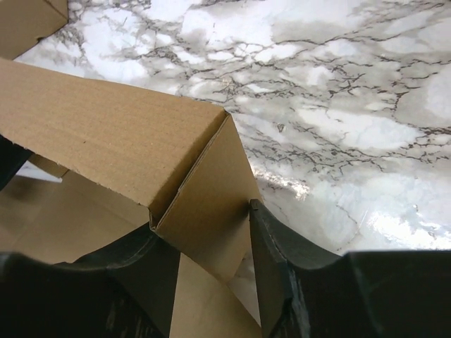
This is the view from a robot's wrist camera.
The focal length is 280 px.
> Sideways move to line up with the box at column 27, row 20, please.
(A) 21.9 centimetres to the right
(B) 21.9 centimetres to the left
B
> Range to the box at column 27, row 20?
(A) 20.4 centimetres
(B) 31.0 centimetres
B
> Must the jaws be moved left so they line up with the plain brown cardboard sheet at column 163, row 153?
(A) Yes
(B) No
A
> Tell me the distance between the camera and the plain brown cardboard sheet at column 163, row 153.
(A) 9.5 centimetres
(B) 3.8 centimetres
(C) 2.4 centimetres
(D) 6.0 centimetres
A
